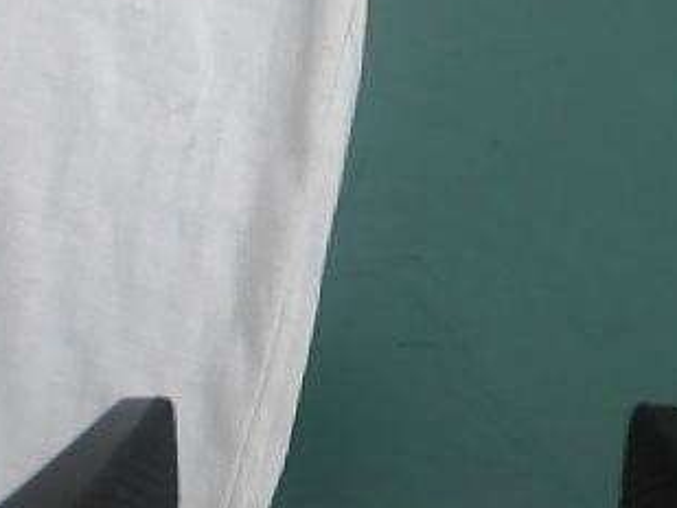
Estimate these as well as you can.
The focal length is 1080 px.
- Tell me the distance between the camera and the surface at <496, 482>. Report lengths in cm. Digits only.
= 27.1
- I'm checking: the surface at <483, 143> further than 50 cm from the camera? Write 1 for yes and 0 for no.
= 0
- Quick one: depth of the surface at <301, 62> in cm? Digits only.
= 26.4
